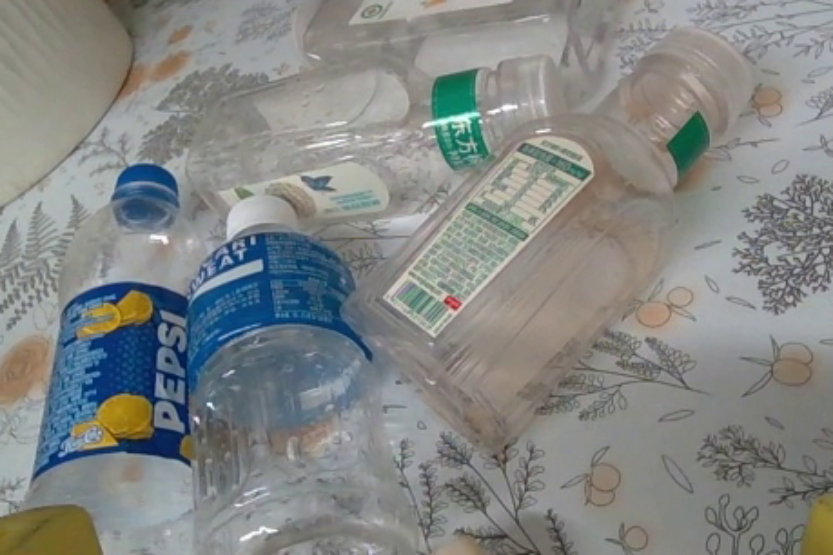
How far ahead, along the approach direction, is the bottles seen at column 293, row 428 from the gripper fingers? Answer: 0.096 meters
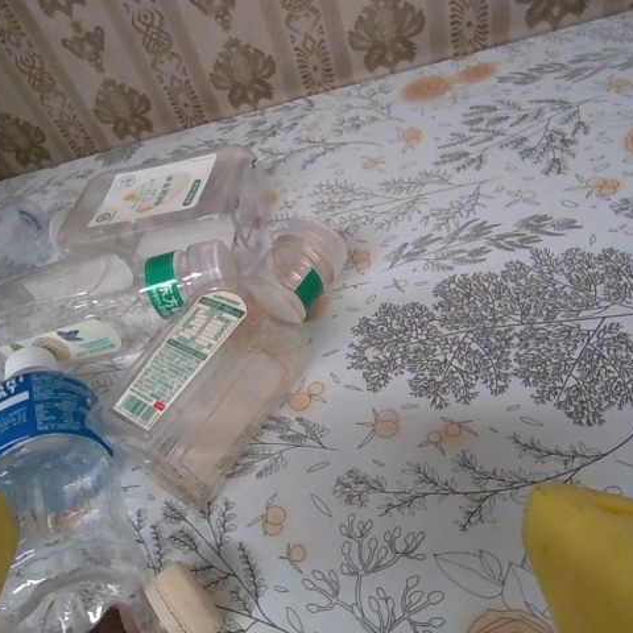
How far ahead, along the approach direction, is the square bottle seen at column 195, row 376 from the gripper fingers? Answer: 0.127 meters
